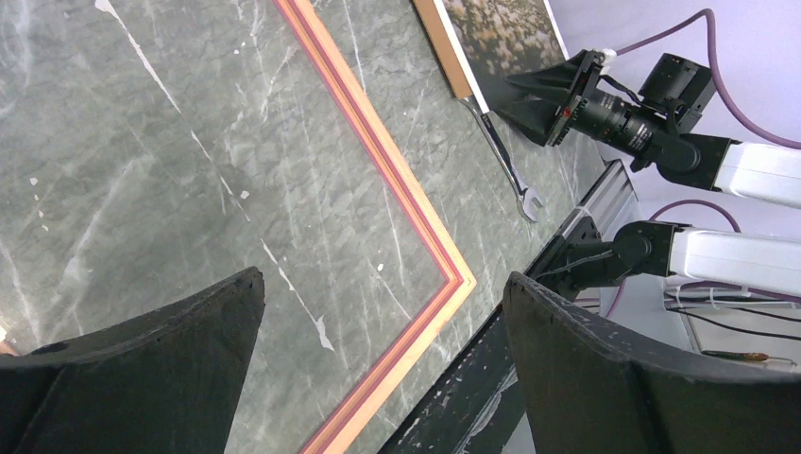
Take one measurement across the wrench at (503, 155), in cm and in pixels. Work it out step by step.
Real span ≈ 18.4 cm
Endpoints: (472, 97), (536, 216)
Span in the image = √((536 − 472)² + (216 − 97)²) = 135 px
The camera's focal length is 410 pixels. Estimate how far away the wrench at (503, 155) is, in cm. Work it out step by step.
Distance = focal length × real span ÷ span in the image = 410 × 18.4 ÷ 135 = 55.9 cm
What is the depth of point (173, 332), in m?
0.089
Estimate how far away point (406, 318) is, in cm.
40.9
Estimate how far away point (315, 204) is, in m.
0.365
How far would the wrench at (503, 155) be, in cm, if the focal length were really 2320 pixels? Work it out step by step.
Distance = focal length × real span ÷ span in the image = 2320 × 18.4 ÷ 135 = 316.2 cm
